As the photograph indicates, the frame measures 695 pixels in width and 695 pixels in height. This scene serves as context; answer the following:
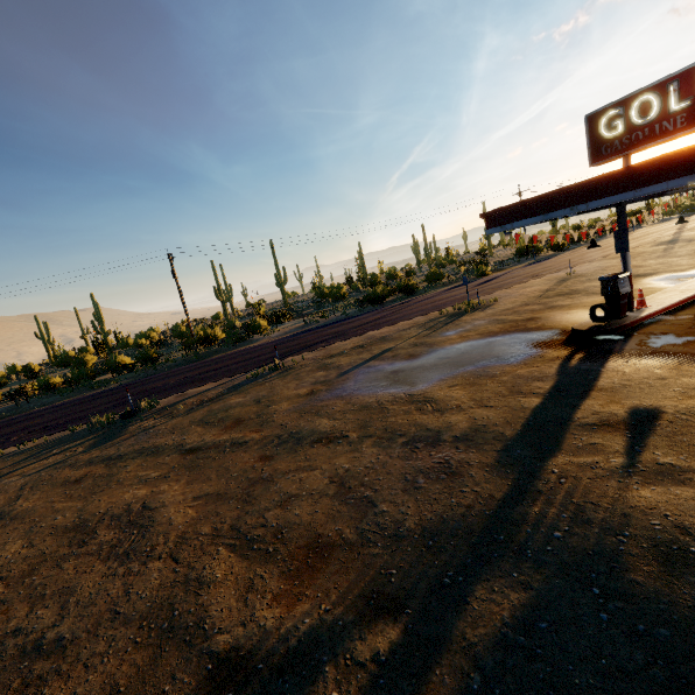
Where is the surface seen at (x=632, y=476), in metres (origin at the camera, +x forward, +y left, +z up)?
(5.66, -4.23, -1.91)

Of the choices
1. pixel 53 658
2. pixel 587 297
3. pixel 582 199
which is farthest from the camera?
pixel 587 297

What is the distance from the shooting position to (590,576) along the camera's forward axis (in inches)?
168

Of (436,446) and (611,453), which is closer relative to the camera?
(611,453)

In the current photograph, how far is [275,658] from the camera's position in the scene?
419 cm

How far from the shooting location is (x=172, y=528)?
7.07 m

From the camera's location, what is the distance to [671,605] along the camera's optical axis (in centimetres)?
378

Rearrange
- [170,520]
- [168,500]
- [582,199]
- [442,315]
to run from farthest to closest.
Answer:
1. [442,315]
2. [582,199]
3. [168,500]
4. [170,520]

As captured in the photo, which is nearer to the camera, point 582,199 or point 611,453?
point 611,453

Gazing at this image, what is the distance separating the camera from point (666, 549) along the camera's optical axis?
14.4ft

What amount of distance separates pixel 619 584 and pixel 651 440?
331 cm

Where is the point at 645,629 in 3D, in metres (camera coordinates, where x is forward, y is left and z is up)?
(3.64, -2.83, -2.67)

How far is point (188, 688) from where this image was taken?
410 centimetres

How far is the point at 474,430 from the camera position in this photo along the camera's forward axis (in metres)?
7.98

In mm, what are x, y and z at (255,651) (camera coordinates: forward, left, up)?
(4326, 1060, -3499)

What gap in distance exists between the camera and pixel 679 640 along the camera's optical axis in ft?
11.4

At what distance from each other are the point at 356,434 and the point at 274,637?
5.07 meters

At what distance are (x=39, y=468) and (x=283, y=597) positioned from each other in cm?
1151

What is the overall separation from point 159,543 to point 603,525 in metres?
7.03

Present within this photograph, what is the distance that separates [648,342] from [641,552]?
28.3 ft

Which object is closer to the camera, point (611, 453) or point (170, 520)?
point (611, 453)

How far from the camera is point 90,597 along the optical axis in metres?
5.75

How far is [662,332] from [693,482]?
26.2 feet
